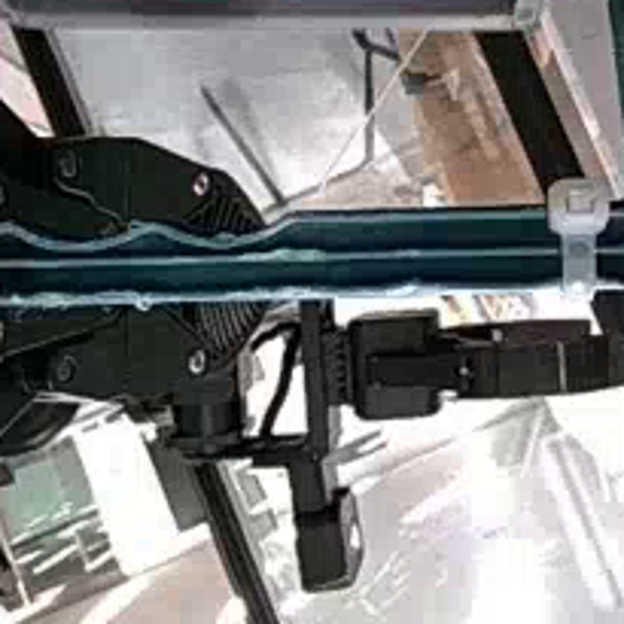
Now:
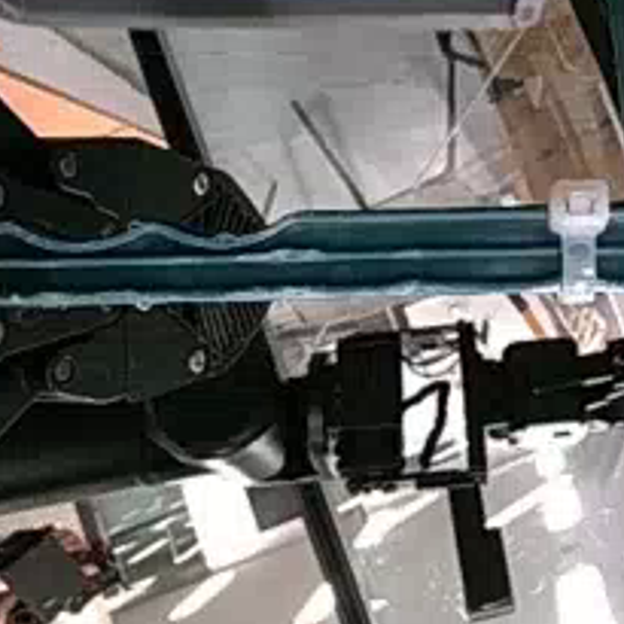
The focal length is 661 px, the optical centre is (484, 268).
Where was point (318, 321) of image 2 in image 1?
hidden
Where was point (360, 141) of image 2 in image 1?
[274, 132]
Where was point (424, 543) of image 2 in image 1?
hidden
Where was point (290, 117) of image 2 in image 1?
[200, 106]
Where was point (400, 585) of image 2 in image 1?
hidden
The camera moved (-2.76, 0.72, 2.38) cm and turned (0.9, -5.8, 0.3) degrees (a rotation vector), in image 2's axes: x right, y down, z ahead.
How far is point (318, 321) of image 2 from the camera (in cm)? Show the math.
In image 1: hidden, so can't triangulate
Depth by eye ≈ 72.4 cm
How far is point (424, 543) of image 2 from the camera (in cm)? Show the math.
In image 1: hidden, so can't triangulate
Depth by eye ≈ 68.8 cm
